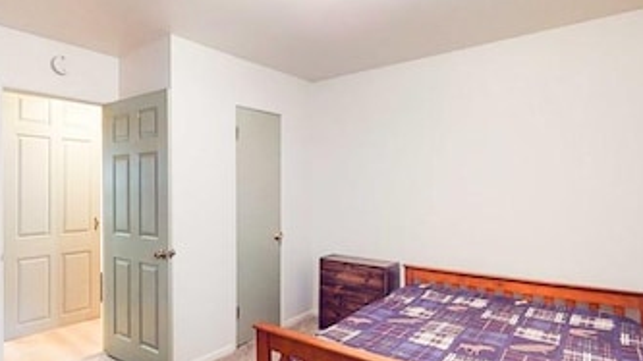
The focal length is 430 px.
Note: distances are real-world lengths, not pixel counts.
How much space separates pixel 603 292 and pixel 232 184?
246cm

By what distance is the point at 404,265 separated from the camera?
12.2ft

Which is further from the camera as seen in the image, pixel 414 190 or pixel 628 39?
pixel 414 190

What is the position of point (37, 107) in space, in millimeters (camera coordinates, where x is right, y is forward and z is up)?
(-2498, 3374, 644)

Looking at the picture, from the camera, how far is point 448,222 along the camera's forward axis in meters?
3.61

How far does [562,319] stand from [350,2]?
216cm

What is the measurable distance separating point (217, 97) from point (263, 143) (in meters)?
0.66

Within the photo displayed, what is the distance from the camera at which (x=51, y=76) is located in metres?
2.64

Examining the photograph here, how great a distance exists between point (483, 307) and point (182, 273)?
193cm

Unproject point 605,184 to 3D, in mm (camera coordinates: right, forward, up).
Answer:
(1696, 3141, -29)

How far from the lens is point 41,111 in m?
3.41

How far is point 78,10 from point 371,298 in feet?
9.34

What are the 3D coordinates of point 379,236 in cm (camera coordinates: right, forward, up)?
(43, 390, -49)

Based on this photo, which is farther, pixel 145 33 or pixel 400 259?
pixel 400 259

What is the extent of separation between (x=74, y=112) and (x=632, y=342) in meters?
4.21

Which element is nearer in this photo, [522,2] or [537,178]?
[522,2]

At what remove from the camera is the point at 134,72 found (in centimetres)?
298

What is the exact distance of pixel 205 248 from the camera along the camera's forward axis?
3023mm

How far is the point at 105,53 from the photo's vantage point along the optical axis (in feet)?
9.77

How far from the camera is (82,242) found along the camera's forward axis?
375cm

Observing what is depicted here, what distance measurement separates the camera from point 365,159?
13.1 ft
